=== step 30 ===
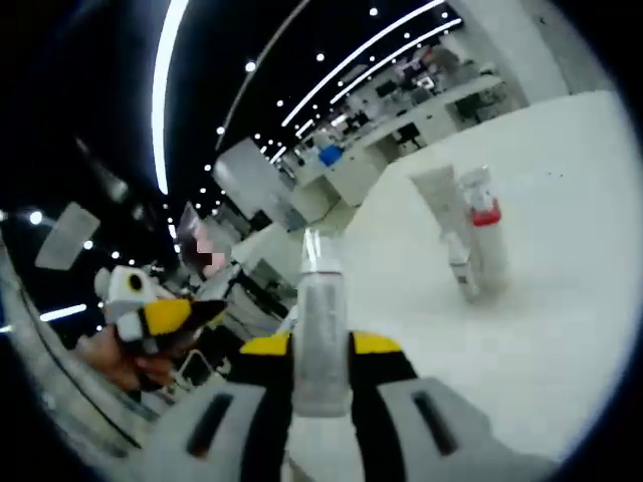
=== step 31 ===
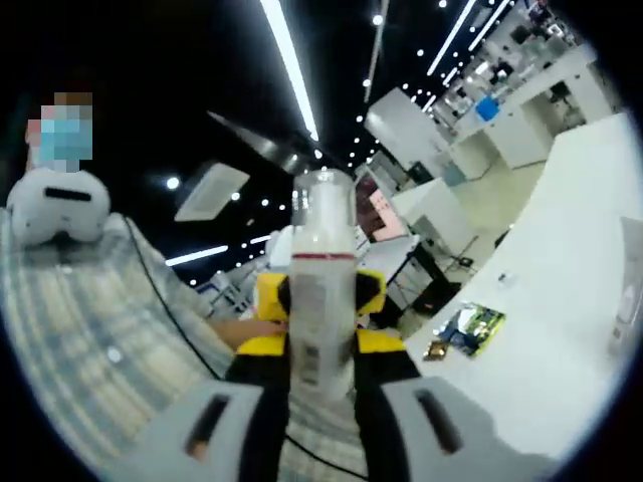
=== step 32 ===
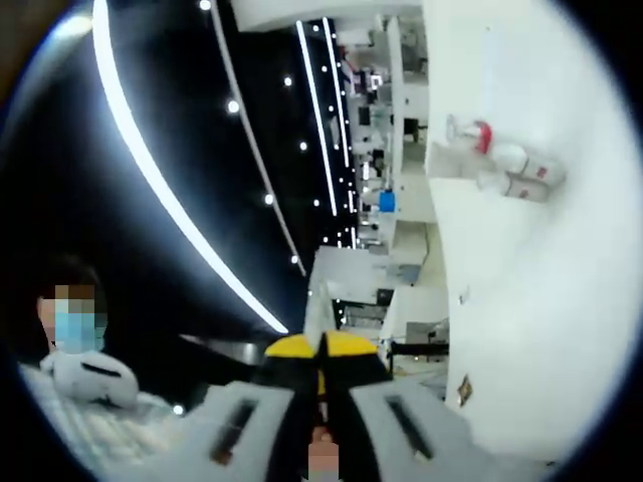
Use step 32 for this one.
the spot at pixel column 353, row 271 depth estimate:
4748 mm
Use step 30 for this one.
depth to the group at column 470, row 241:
197 mm
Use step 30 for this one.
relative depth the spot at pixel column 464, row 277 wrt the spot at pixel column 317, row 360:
126 mm
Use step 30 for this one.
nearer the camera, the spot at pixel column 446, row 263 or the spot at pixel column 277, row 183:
the spot at pixel column 446, row 263
